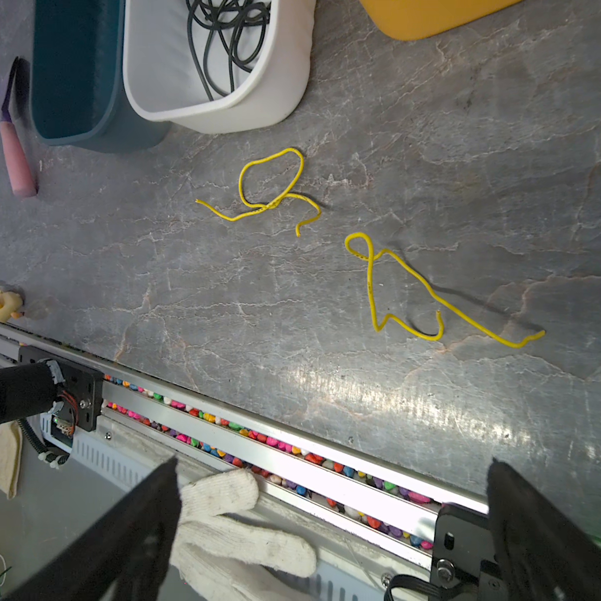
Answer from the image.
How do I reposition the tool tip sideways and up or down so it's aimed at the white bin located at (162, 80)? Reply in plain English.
15.4 centimetres left and 10.9 centimetres up to line up with the white bin located at (162, 80).
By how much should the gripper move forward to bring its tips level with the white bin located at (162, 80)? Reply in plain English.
Roughly 30.0 centimetres ahead of the tips.
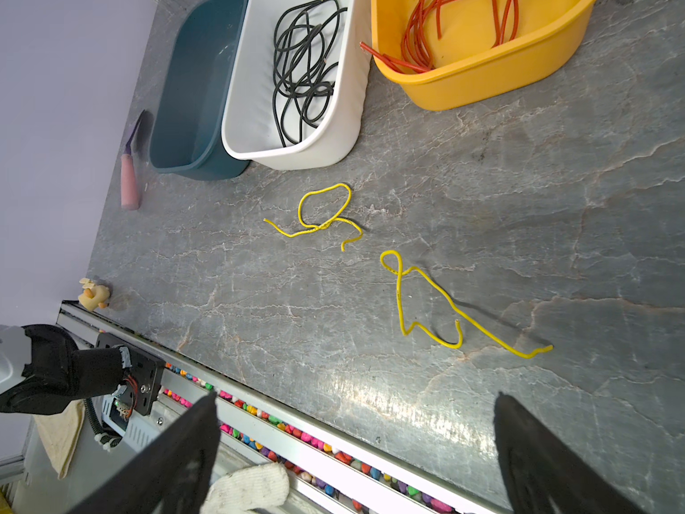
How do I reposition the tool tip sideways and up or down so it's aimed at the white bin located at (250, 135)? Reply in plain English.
12.5 centimetres left and 2.8 centimetres up to line up with the white bin located at (250, 135).
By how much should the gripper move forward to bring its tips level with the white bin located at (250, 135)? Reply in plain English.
Roughly 32.6 centimetres ahead of the tips.
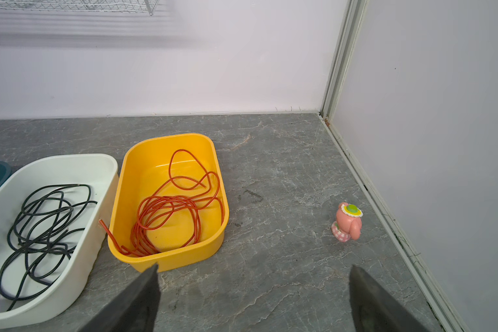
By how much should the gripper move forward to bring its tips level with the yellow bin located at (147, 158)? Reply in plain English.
Roughly 33.8 centimetres ahead of the tips.
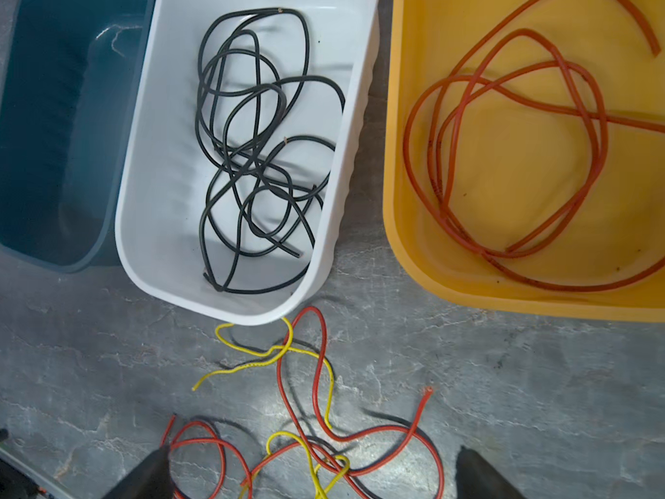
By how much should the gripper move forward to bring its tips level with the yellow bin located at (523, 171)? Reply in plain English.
Roughly 15.4 centimetres ahead of the tips.
